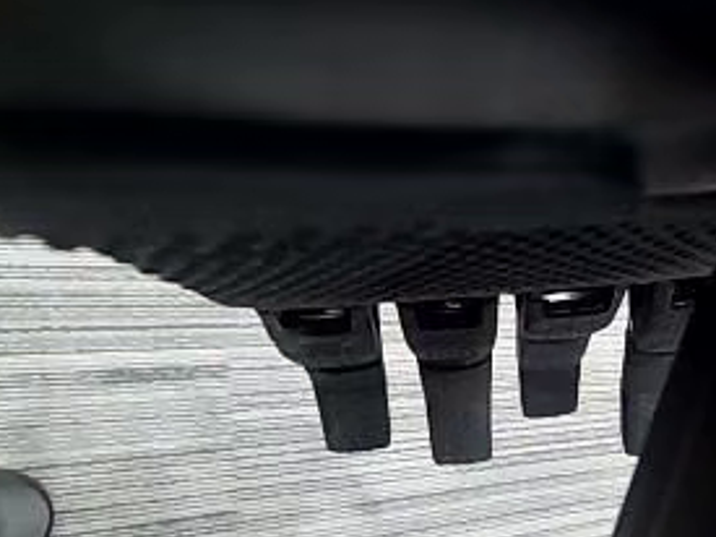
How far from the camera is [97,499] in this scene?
559 mm

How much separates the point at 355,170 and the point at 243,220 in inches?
0.63

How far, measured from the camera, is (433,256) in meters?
0.085

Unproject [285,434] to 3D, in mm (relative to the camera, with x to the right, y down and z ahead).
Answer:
(-54, 125, 604)

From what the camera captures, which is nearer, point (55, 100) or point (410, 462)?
point (55, 100)

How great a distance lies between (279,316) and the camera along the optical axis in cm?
14.0

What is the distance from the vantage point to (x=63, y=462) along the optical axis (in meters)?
0.558

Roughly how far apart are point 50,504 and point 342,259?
520mm

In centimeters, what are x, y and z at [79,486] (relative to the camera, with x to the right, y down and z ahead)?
(-18.3, 14.7, 55.8)

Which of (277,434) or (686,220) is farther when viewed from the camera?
(277,434)

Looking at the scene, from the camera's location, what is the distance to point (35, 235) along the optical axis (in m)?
0.082

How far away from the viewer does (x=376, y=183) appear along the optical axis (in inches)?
2.57

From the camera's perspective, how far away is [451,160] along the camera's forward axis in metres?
0.061

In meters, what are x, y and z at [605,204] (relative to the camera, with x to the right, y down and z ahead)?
(0.021, -0.006, 0.067)

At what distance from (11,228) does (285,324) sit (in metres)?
0.069

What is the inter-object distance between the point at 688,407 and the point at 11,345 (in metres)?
0.564

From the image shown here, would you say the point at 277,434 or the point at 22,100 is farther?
the point at 277,434

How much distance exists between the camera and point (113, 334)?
580 mm

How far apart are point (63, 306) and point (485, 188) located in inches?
21.67

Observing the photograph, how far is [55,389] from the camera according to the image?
564mm

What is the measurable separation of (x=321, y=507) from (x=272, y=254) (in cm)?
55.2
